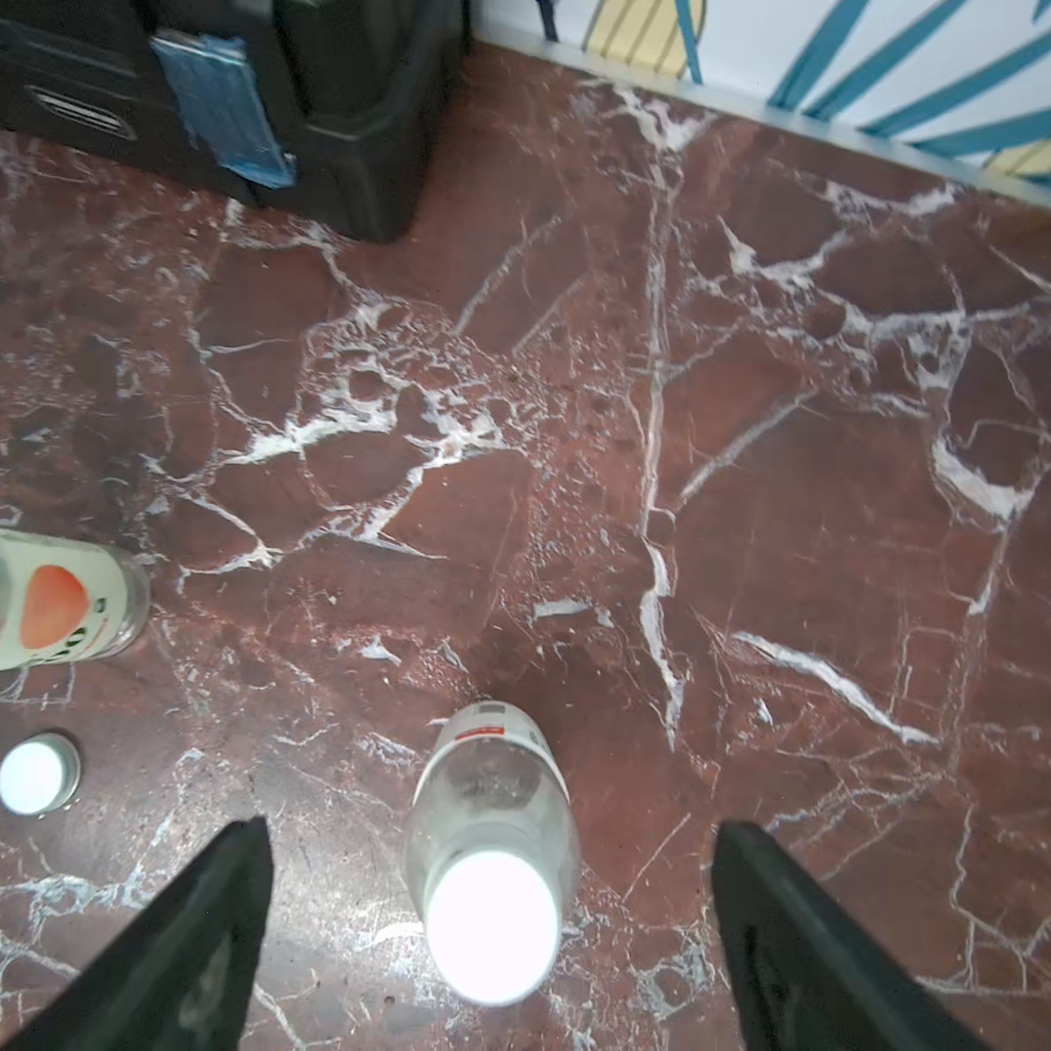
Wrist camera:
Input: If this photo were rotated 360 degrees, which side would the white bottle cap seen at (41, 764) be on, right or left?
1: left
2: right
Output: 1
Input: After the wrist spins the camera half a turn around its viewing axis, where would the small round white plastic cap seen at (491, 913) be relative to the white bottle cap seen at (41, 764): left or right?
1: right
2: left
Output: 2
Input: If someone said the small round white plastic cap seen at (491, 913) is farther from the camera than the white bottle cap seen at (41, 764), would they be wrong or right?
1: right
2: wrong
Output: 2
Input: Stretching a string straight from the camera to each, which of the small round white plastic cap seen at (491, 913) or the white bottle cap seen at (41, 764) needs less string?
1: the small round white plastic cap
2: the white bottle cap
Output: 1
